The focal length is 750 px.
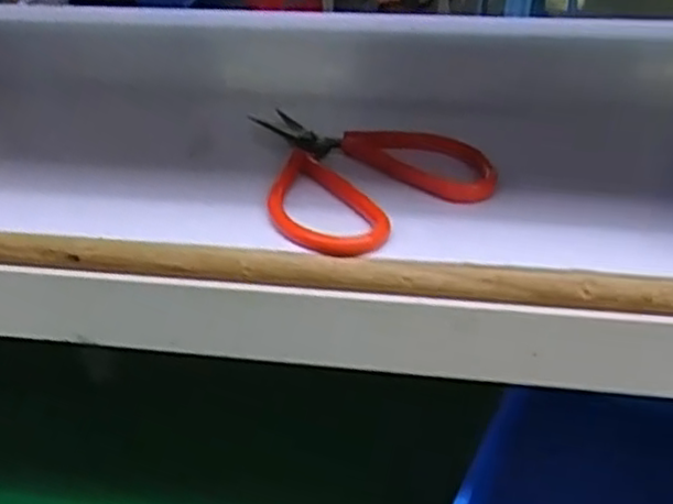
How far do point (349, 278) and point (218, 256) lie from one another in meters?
0.053

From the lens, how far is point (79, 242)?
0.997 ft

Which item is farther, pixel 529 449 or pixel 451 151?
pixel 529 449

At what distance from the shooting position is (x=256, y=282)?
29.6cm

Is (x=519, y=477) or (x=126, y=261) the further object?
(x=519, y=477)

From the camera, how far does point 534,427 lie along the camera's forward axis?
0.502m

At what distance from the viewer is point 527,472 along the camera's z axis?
1.624 feet

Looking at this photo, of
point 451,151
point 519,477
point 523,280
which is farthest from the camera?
point 519,477

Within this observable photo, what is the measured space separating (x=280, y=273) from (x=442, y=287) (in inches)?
2.47

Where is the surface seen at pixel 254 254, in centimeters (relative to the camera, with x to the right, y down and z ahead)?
(-3.2, 0.1, 29.4)

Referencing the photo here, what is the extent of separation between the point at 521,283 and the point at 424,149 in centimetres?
9.3

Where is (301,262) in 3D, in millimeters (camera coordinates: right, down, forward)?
(-14, 4, 291)

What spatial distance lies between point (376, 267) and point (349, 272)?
1.0cm

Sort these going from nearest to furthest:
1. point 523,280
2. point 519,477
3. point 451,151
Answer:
point 523,280, point 451,151, point 519,477

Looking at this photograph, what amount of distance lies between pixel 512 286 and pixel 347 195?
0.080 meters

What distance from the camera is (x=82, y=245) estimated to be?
0.997ft

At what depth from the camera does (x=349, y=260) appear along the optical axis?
0.289 metres

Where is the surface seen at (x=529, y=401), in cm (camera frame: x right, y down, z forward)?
(12.9, 10.0, 50.4)

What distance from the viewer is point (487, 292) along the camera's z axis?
282 mm

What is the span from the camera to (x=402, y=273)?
285mm

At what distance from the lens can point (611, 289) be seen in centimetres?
27.5

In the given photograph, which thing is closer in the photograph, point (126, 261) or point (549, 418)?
point (126, 261)

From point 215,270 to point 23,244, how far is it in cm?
7.6
